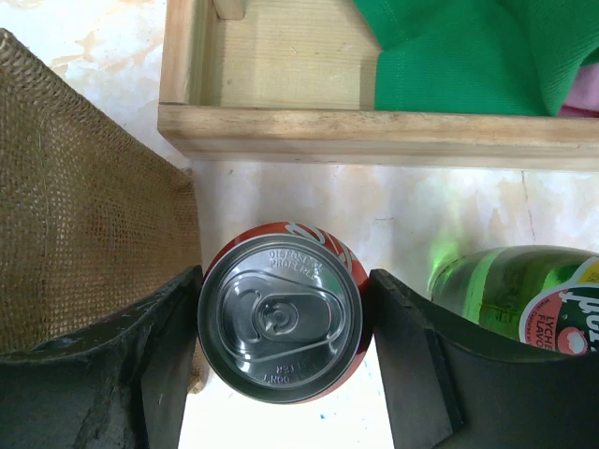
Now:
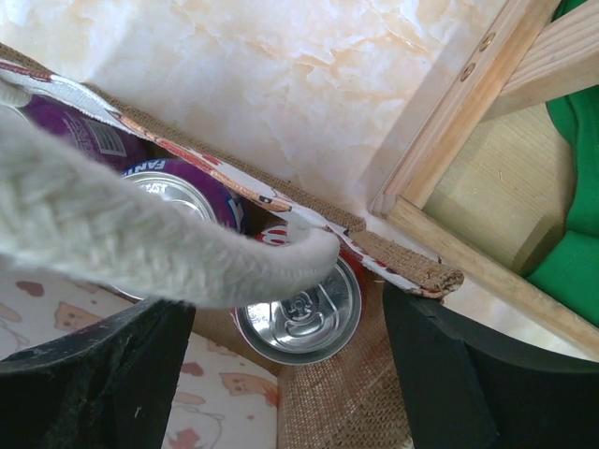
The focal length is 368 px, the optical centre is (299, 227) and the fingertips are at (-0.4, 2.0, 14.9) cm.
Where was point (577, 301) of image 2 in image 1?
[421, 103]
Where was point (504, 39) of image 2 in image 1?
out of view
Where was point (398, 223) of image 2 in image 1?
[173, 129]
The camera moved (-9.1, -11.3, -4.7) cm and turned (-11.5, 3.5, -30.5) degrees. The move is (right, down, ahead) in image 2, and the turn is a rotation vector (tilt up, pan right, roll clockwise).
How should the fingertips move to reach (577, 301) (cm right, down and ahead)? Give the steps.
Match in image 1: (421, 103)
Lens distortion: small
Corrected for the turn = (421, 103) rotated by (11.5, -3.5, 30.5) degrees = (473, 102)
Disparity in y = 102 - 301 = -199 px
Pixels from centre = 102 - 227 = -125 px
Depth = (focal length * move down - pixels from centre * move ahead) / disparity = (368 * (-11.3) - (-125) * (-4.7)) / (-199) = (-4158.4 - 587.5) / (-199) = -4745.9 / (-199) = 23.8 cm
Right of the camera ≈ 18.3 cm
Down from the camera ≈ 4.9 cm
From the fingertips = (right, down, depth) - fingertips = (18.3, 4.9, 23.8) - (-0.4, 2.0, 14.9) = (18.7, 2.9, 8.9) cm
Between the fingers? no
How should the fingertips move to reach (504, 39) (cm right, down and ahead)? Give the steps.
Match in image 1: out of view, so can't triangulate
Depth by eye ≈ 20.7 cm
Right of the camera ≈ 11.7 cm
Down from the camera ≈ -10.7 cm
From the fingertips = (right, down, depth) - fingertips = (11.7, -10.7, 20.7) - (-0.4, 2.0, 14.9) = (12.1, -12.7, 5.8) cm
Between the fingers? no
